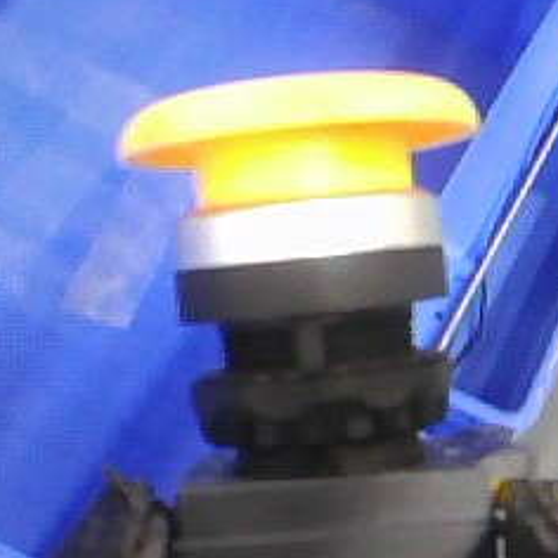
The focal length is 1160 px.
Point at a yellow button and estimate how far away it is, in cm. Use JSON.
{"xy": [284, 138], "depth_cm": 10.8}
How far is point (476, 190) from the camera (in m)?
0.34
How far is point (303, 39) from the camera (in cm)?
60.6
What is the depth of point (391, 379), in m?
0.11
